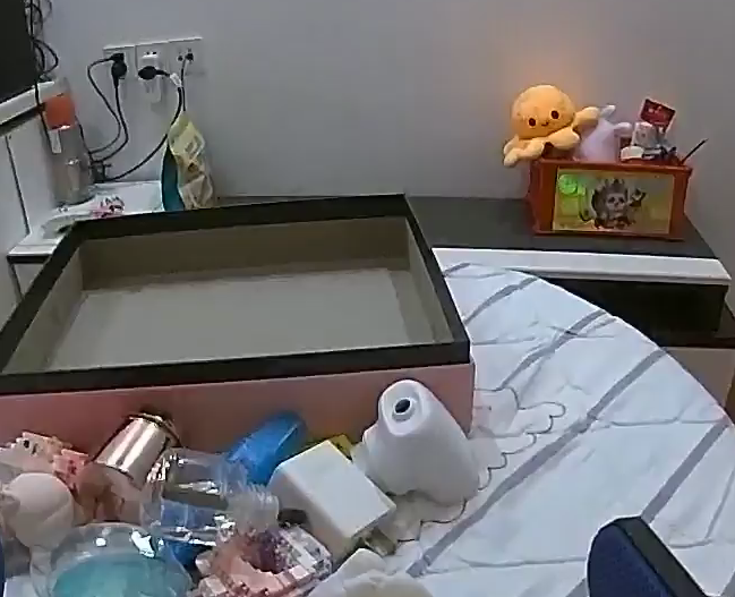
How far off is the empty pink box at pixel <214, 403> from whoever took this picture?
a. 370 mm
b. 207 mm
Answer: a
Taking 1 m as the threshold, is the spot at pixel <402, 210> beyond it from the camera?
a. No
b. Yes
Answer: a
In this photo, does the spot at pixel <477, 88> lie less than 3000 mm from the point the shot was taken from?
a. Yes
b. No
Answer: a
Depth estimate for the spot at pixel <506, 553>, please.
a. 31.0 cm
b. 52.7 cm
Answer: a
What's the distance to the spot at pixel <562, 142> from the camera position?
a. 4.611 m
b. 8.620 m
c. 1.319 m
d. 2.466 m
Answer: c
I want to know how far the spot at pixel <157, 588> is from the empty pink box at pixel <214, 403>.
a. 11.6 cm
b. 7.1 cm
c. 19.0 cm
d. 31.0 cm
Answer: a
